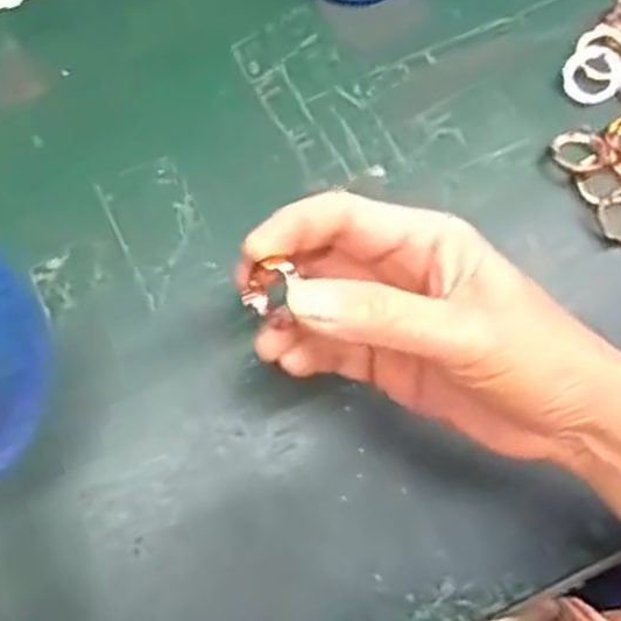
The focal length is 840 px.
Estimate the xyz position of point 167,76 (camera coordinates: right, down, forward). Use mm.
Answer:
(-79, -129, 451)

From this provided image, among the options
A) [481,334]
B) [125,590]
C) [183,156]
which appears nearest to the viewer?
[481,334]

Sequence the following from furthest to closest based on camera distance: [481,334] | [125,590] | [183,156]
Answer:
[183,156], [125,590], [481,334]

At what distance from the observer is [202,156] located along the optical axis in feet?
1.454

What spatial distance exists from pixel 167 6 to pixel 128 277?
0.519 feet

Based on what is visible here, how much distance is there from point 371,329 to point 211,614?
0.609 feet

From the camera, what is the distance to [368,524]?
0.416 m

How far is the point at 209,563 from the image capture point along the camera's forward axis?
0.406m

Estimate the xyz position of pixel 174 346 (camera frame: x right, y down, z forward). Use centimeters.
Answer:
(-6.9, 1.8, 42.1)

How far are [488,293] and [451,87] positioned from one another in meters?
0.196

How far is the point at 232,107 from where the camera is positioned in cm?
45.2

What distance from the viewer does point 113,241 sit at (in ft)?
1.402

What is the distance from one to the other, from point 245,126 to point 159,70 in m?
0.058

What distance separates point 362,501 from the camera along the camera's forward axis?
16.46 inches

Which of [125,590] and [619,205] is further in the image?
[619,205]

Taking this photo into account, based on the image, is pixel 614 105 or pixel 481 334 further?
pixel 614 105

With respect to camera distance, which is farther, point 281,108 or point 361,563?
point 281,108

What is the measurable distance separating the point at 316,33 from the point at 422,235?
0.625 feet

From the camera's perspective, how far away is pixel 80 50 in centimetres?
44.8

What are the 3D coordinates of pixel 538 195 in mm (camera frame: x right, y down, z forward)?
(118, -62, 465)

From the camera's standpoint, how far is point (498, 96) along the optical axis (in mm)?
469

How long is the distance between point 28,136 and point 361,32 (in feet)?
0.640

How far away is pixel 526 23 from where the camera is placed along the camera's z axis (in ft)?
1.580
